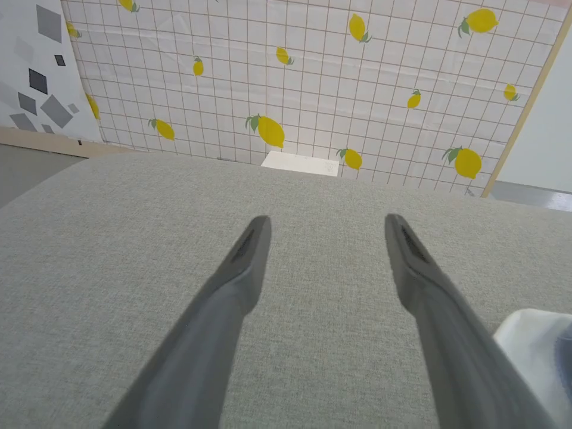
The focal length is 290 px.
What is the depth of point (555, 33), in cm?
65.6
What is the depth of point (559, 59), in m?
0.815
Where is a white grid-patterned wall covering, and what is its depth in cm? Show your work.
Position in the image: (334, 85)
Edges: (93, 97), (528, 97)
Size in pixels = 528 - 93 = 435 px
Real size ≈ 127.0 cm
Depth = focal length · real size / size in pixels = 290 · 127.0 / 435 = 84.7 cm
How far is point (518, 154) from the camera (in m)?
0.995
